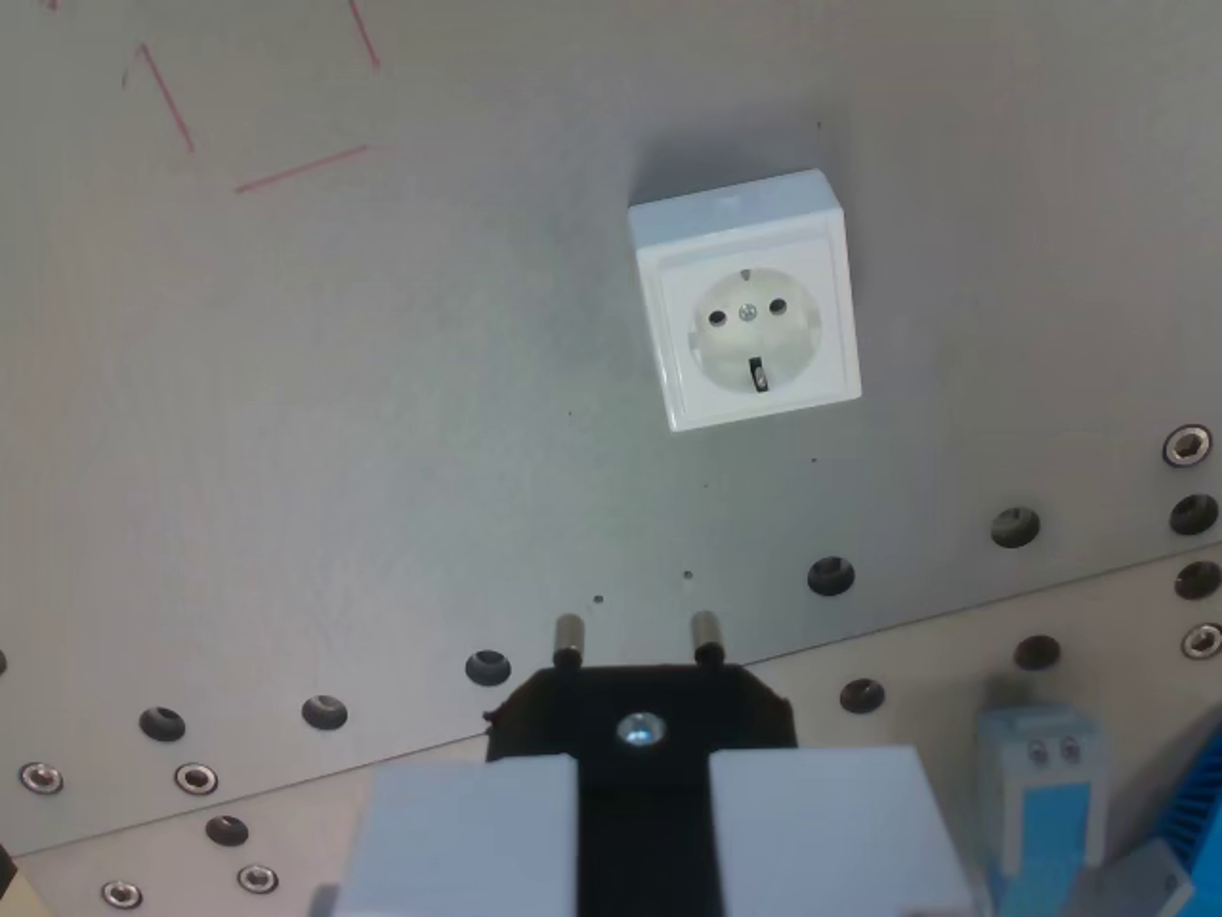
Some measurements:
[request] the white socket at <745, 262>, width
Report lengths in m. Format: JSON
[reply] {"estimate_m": 0.060}
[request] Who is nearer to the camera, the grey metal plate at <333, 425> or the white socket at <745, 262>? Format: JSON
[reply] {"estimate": "white socket"}
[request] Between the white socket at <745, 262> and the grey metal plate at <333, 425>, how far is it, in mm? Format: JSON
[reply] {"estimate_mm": 164}
